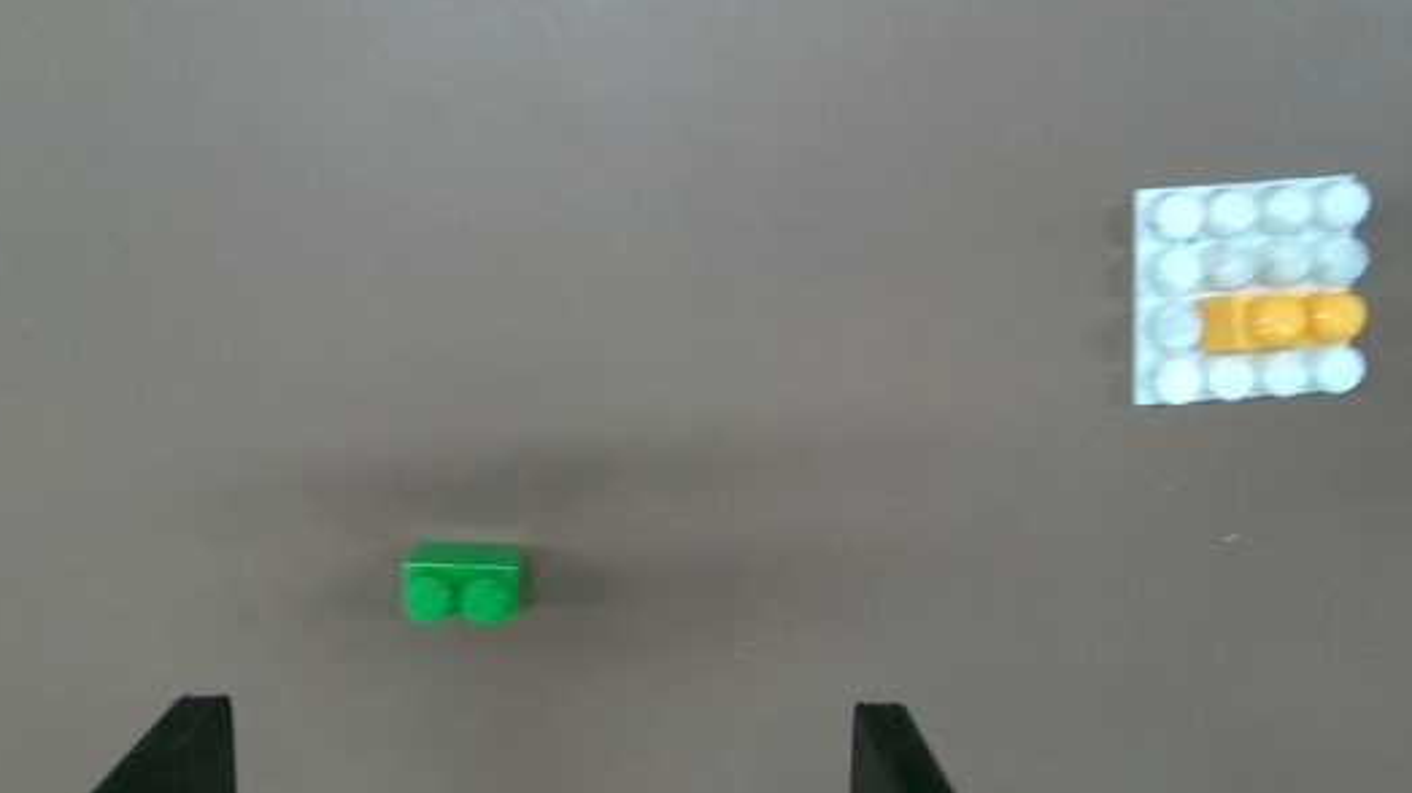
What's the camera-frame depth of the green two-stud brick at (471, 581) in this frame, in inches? about 22.6 inches
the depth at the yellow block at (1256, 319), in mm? about 567 millimetres
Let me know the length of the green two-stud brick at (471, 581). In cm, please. about 6.5 centimetres
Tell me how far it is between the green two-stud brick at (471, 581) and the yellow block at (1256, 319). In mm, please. about 453 millimetres
